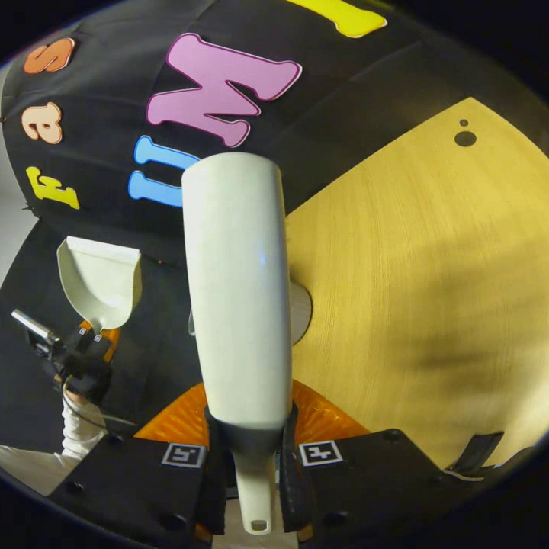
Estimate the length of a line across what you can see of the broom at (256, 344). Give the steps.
Real size ≈ 3.6 cm
Opposite edges: (197, 350), (292, 342)
Apparent size = √((292 − 197)² + (350 − 342)²) = 95 px
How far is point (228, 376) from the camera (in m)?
0.084
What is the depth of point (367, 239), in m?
0.487
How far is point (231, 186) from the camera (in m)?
0.076
